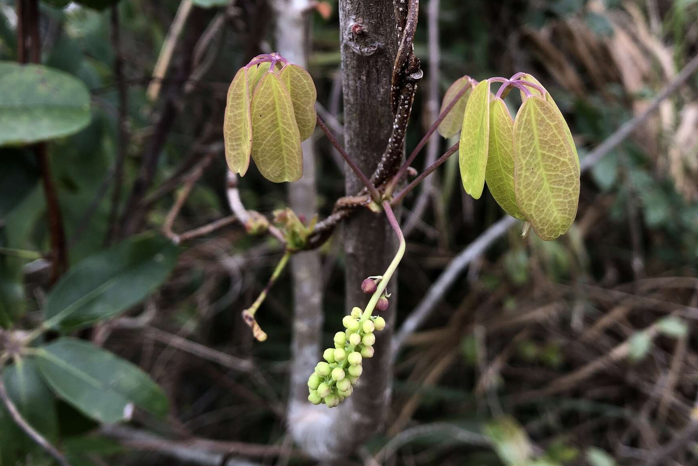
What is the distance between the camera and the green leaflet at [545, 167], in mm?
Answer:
141
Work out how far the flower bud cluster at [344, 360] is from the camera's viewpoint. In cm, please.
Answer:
14
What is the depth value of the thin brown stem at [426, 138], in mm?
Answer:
160
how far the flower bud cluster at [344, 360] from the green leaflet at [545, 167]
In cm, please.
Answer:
6
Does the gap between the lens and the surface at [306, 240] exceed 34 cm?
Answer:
Nope
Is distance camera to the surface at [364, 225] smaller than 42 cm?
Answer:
Yep
